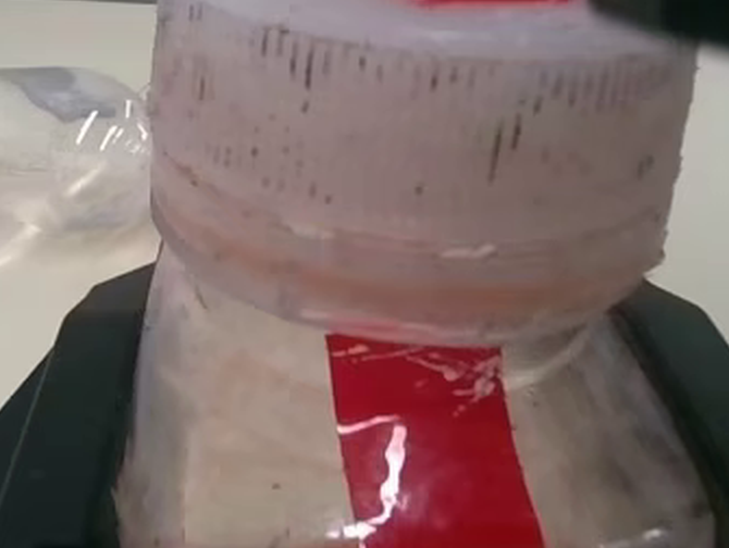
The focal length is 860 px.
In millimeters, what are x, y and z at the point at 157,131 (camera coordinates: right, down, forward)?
(-16, -11, 64)

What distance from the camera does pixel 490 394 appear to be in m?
0.06

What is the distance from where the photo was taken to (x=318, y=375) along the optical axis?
0.06 metres

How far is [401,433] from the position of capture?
6.2cm

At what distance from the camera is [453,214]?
0.187 ft

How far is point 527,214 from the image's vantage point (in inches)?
2.29

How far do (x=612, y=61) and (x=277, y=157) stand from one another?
2.3 centimetres

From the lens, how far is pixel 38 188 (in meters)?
0.33

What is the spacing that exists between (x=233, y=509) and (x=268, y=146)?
2.5cm

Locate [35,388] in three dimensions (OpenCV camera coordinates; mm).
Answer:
(-26, 9, 68)

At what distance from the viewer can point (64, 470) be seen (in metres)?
0.06

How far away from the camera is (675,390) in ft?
0.23

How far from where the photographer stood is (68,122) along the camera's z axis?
324mm

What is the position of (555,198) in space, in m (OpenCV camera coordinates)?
(0.013, -0.005, 0.059)

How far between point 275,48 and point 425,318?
0.02 metres
